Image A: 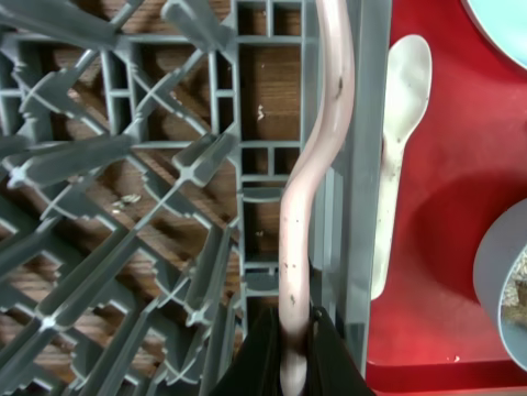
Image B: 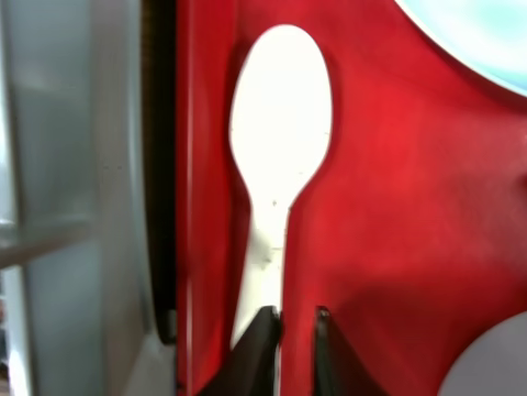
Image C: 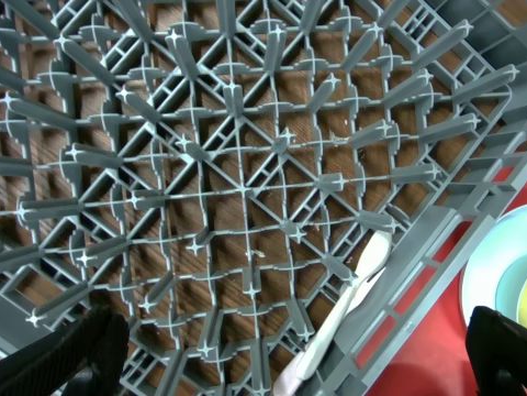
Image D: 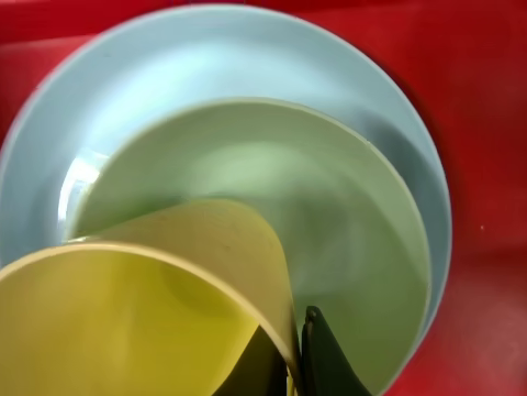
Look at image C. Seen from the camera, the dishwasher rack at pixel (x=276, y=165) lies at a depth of 13.5 in.
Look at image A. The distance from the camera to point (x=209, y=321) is 5.2 in.
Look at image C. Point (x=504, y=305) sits 13.2 in from the camera.
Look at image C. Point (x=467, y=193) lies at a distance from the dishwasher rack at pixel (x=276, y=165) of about 7.0 in.
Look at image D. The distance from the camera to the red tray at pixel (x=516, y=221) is 6.2 in.
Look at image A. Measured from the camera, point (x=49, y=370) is 9.6 in away.
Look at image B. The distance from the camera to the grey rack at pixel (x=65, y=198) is 3.1 in.
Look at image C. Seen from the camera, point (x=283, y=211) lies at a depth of 13.5 in.
